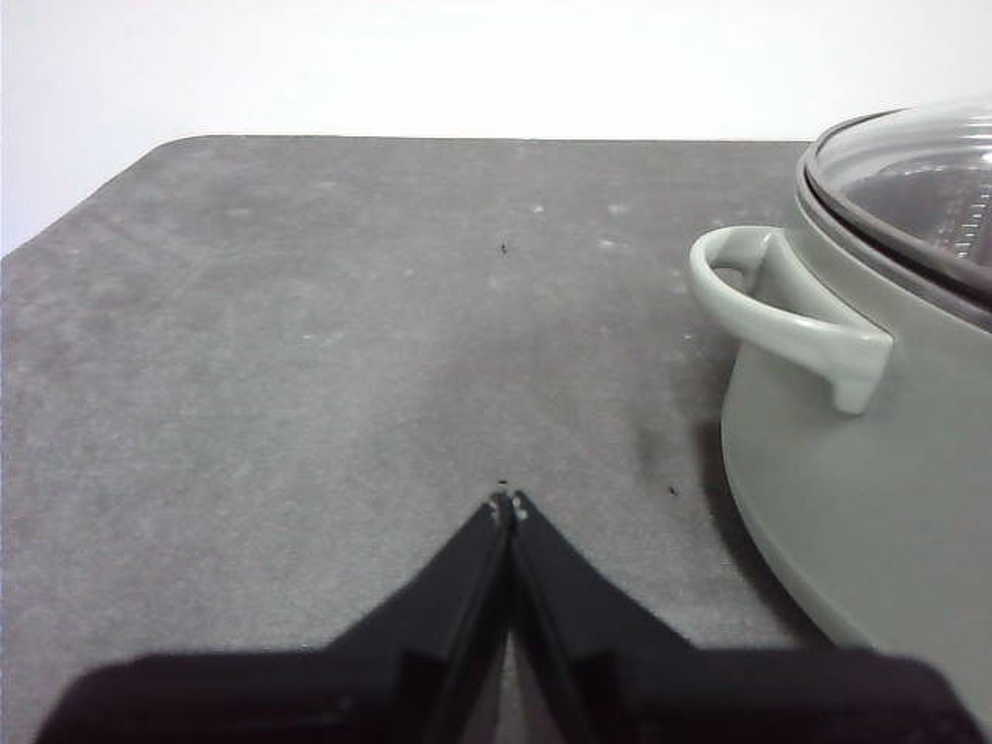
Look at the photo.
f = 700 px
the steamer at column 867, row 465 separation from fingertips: 11.5 centimetres
